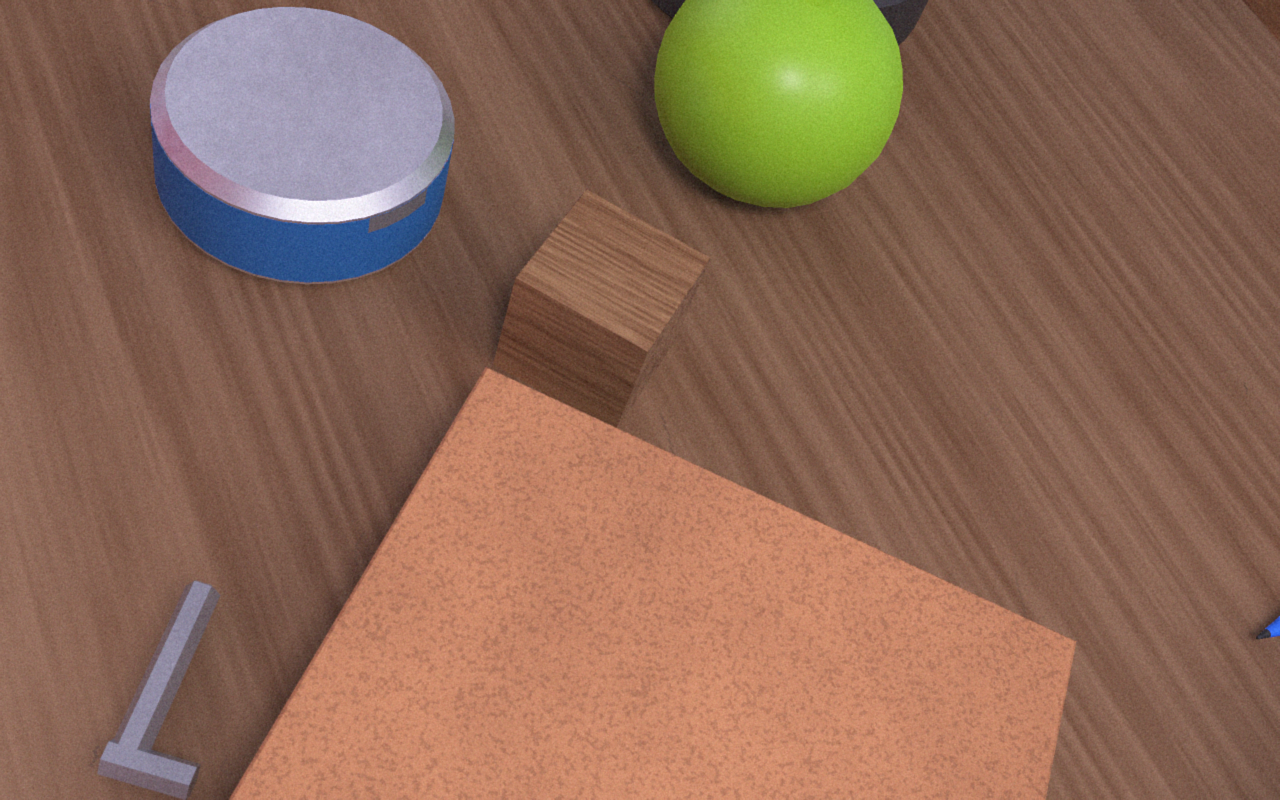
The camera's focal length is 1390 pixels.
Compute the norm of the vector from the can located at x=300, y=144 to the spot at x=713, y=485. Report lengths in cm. Approx. 15.0 centimetres.
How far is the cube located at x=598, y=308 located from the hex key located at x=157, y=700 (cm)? Approx. 14.6 centimetres.
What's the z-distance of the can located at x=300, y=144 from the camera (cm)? Approx. 38.6 centimetres.
